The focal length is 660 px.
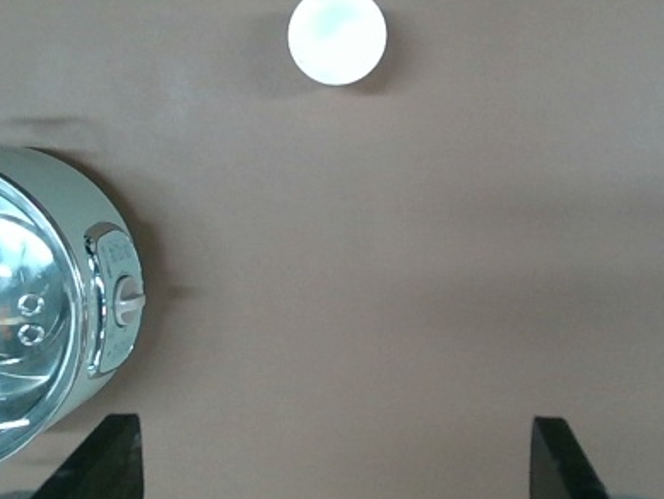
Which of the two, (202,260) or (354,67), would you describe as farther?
(202,260)

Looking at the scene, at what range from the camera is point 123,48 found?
23.69 inches

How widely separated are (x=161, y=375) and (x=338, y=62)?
0.335m

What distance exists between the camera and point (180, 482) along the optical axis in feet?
2.141

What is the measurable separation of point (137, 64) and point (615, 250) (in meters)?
0.473

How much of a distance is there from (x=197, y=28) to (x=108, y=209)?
0.591 feet

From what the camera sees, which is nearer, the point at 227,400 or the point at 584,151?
the point at 584,151

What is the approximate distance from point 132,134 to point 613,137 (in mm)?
443

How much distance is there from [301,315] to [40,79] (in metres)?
0.321

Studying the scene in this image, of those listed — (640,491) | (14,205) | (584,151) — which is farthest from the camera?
(640,491)

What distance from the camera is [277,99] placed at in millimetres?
601

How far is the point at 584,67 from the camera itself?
1.911ft

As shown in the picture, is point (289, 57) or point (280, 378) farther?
point (280, 378)

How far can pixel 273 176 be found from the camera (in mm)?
610

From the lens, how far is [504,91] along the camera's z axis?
589 mm

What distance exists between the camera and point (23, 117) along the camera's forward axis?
2.017 ft

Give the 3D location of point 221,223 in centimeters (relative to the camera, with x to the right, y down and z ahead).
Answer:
(-10.1, -2.5, 61.8)

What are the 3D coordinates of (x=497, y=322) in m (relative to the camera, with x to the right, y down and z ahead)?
(0.156, 0.068, 0.617)

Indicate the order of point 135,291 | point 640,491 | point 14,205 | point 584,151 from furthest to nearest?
point 640,491 > point 584,151 > point 135,291 > point 14,205

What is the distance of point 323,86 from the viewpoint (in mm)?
597

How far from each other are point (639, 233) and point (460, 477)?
0.940 ft

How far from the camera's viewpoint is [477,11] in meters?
0.581

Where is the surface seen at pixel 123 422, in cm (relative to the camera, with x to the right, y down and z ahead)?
(-4.5, 3.8, 15.1)
